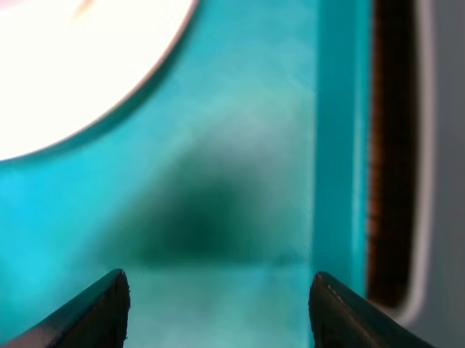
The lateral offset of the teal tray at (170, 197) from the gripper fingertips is 2.1 centimetres left.
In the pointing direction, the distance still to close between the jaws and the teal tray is 4.7 centimetres.
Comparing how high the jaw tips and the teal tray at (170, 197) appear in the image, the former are lower.
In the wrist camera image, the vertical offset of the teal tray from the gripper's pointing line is 0.5 centimetres up.
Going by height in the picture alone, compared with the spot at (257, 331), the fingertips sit higher.
